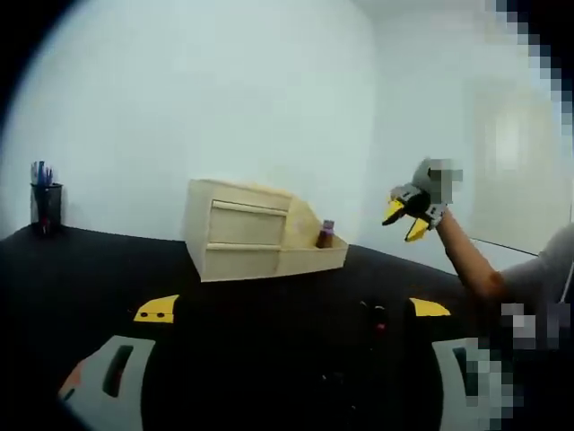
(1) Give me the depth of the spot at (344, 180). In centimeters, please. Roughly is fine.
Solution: 74 centimeters
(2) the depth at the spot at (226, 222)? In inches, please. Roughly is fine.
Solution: 10 inches
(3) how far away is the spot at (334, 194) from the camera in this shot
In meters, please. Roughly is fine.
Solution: 0.71 meters
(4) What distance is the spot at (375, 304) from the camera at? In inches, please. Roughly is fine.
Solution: 10 inches
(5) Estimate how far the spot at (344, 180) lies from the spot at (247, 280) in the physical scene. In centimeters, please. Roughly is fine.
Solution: 58 centimeters
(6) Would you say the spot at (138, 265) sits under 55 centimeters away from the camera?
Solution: yes
